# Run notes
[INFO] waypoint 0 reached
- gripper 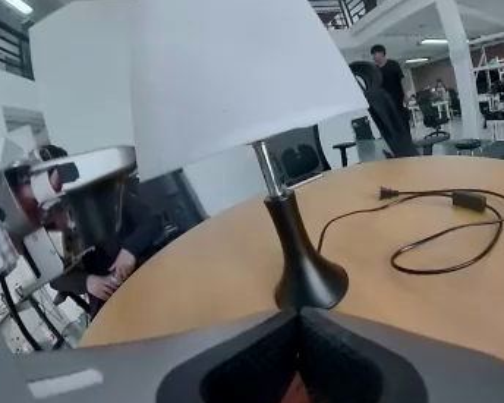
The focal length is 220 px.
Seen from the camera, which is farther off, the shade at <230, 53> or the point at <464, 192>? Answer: The point at <464, 192>
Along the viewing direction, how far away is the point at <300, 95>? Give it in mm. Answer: About 106 millimeters
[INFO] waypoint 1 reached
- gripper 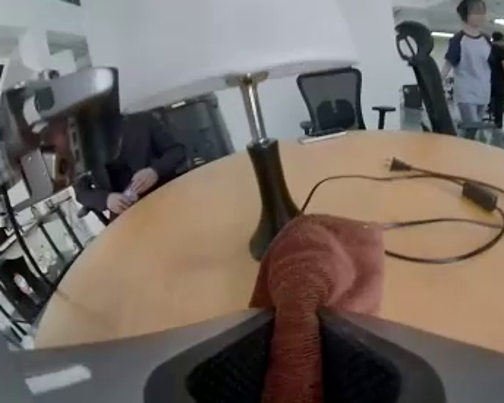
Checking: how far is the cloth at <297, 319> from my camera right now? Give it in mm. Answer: About 92 millimeters
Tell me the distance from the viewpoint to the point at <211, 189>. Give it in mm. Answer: About 516 millimeters
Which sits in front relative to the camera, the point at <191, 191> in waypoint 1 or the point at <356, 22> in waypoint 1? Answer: The point at <191, 191> in waypoint 1
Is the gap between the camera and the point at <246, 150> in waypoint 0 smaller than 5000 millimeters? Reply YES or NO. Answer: YES
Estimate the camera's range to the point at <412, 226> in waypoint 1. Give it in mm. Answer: About 220 millimeters
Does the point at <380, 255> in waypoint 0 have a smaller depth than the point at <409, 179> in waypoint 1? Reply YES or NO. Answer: YES
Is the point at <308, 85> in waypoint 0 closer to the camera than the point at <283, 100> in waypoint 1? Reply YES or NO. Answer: YES
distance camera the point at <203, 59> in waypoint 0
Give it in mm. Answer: About 108 millimeters
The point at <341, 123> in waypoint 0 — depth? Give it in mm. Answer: About 2848 millimeters
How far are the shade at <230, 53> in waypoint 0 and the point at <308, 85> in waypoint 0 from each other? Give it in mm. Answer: About 45 millimeters
